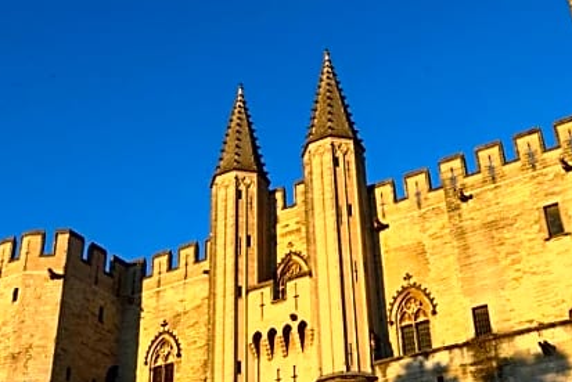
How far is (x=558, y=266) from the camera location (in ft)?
86.8

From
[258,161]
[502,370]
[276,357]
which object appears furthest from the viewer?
[258,161]

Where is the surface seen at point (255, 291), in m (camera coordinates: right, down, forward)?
(-0.96, 3.07, 29.01)

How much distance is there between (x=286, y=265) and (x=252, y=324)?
148 inches

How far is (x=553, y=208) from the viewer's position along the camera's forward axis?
89.5 ft

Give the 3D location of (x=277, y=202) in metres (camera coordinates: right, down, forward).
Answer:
(-0.31, 0.40, 32.94)

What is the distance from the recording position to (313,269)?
27766 mm

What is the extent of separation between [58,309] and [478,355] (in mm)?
14233

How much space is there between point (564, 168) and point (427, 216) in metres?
4.38

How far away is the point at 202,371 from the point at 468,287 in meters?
9.31

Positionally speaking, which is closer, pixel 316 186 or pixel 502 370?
pixel 502 370

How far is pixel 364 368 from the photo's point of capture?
83.4 ft

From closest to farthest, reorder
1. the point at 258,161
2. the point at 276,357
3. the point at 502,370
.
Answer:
the point at 502,370, the point at 276,357, the point at 258,161

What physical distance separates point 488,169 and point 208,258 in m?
10.2

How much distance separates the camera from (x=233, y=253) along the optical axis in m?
30.0

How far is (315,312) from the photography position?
27209mm

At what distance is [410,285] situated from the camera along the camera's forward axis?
94.4 feet

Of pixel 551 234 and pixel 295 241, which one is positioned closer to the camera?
pixel 551 234

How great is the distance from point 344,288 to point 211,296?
4909 millimetres

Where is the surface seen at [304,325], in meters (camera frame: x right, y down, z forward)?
(0.50, 3.88, 27.42)

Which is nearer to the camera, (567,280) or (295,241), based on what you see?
(567,280)

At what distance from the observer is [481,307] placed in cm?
2727

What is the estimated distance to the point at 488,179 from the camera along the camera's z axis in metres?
28.9
